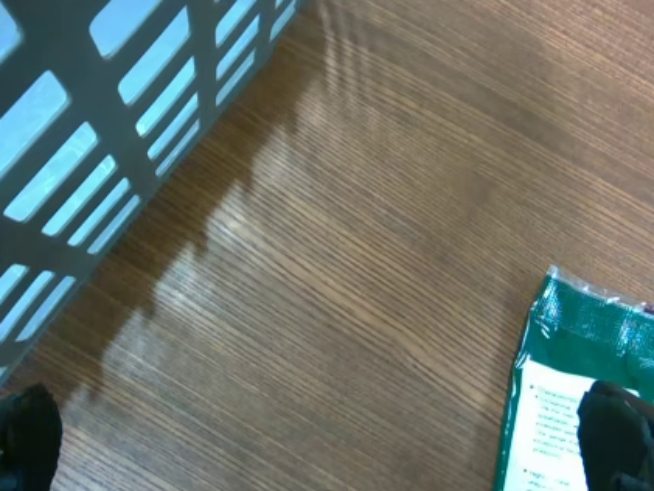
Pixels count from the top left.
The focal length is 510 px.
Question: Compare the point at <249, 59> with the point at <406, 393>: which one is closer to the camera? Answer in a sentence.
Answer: The point at <249, 59> is the nearer one.

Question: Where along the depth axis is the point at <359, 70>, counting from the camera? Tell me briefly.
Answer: Around 25.8 centimetres.

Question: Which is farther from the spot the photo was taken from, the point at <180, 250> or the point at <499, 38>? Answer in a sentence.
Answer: The point at <499, 38> lies farther out.

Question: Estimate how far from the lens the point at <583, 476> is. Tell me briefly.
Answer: Looks like 22.5 centimetres.

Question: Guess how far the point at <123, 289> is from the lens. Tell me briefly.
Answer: Depth: 22.4 centimetres.

